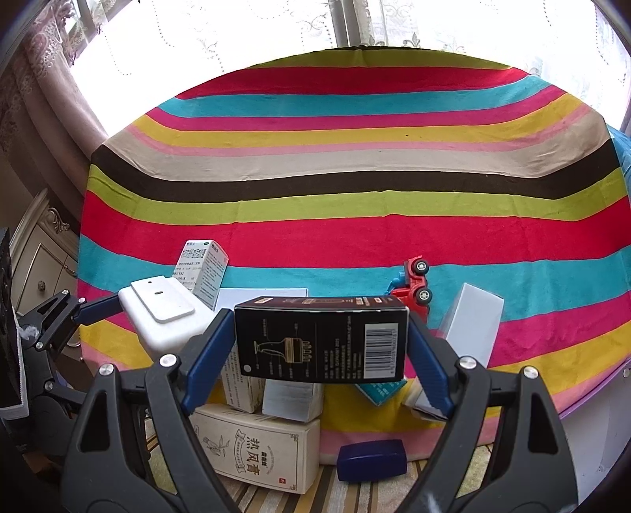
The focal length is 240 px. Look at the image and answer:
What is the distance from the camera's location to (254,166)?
0.37 meters

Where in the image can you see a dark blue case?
[373,460]

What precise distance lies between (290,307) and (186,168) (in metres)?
0.38

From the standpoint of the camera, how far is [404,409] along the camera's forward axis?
150 mm

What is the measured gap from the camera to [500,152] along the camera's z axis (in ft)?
0.98

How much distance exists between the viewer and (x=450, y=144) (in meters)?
0.33

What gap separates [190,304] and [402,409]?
17.6 centimetres

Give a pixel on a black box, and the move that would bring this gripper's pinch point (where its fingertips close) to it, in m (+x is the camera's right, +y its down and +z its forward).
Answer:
(322, 339), offset (0.000, 0.006, -0.026)

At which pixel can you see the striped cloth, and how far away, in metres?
(355, 190), 0.302 metres

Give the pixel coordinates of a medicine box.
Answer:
(203, 268)

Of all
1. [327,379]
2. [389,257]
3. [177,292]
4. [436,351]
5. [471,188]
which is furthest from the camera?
[471,188]

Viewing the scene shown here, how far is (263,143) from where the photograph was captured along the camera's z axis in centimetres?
39.9

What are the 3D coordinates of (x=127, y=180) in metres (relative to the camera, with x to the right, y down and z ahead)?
(-0.334, -0.111, 0.312)

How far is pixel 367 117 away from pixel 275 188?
230 mm

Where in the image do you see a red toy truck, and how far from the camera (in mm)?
(414, 286), 178 mm

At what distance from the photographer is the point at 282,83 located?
1.399ft

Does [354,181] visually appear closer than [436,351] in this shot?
No

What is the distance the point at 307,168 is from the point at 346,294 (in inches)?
8.20

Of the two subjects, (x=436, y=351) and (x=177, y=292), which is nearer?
(x=436, y=351)

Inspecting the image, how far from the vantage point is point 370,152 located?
348 millimetres

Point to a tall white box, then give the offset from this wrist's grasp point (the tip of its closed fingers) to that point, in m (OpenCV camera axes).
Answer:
(471, 324), offset (0.092, 0.012, -0.008)

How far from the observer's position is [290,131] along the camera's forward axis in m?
0.41

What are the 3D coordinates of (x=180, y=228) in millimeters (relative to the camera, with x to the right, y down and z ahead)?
(-206, -24, 317)
